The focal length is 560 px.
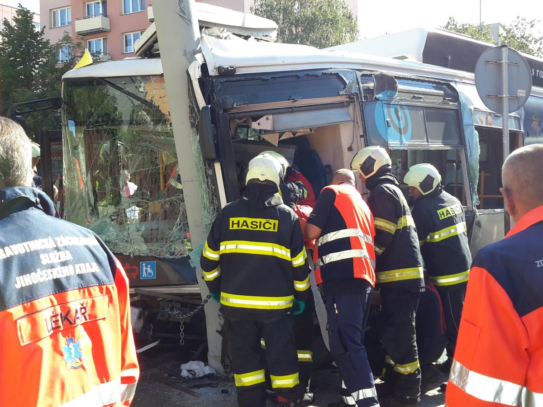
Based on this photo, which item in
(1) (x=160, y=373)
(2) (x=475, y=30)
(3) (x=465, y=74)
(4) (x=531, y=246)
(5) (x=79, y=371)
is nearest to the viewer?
(5) (x=79, y=371)

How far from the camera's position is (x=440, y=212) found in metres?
4.70

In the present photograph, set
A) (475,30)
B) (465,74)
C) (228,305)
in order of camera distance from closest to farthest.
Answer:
(228,305), (465,74), (475,30)

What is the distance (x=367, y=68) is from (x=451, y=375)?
140 inches

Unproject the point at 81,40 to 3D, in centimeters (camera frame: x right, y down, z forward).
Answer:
(-1138, -973, 3353)

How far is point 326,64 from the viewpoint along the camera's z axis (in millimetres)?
4727

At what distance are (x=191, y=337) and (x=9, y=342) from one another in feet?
12.4

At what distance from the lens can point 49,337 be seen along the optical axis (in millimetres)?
1483

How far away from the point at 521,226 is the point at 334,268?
2135mm

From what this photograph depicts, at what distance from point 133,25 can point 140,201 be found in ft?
106

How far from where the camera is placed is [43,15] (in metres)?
37.8

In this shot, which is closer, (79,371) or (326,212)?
(79,371)

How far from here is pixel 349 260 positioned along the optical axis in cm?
397

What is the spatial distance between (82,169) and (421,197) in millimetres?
3198

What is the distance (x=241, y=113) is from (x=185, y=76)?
54cm

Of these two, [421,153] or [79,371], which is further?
[421,153]

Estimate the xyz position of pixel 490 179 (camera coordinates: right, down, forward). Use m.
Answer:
(2.59, -0.29, 6.69)

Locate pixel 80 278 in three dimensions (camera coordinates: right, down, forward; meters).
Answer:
(-0.56, 0.22, 1.64)

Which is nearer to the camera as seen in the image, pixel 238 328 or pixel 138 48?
pixel 238 328

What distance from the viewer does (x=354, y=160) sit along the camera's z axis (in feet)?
14.8

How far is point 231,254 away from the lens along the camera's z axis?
158 inches

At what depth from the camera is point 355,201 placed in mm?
4118

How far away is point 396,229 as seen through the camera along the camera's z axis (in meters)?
4.34
